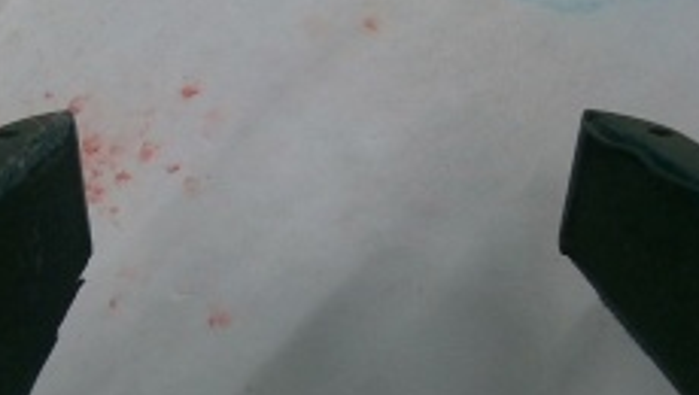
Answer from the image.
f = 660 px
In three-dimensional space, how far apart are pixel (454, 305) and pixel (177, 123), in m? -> 0.076 meters
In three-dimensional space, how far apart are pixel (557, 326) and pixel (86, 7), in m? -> 0.146 meters
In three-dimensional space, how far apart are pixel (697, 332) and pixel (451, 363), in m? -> 0.044 meters
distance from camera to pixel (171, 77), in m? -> 0.158 meters
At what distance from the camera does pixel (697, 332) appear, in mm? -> 78 millimeters
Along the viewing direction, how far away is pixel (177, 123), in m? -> 0.151 meters
